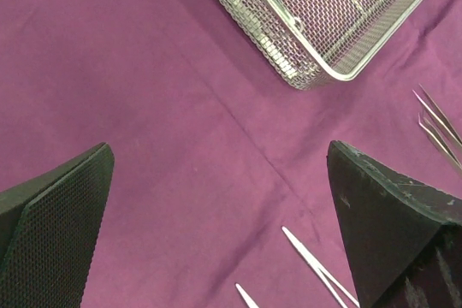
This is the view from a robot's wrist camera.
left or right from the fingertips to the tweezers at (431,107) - Right
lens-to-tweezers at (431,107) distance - 18.9 inches
